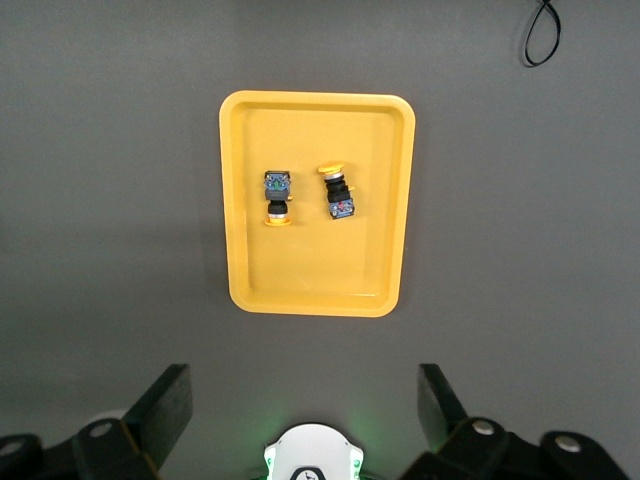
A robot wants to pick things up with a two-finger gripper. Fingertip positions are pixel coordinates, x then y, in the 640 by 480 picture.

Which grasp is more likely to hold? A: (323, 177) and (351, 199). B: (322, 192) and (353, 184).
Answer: B

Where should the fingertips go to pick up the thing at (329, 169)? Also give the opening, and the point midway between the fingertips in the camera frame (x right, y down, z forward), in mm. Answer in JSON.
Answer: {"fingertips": [[320, 193], [355, 184]], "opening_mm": 52, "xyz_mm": [22, -78, 572]}

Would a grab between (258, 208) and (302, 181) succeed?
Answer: Yes

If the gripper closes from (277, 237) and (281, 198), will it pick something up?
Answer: No

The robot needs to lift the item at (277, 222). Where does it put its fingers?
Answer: [[261, 196], [299, 197]]

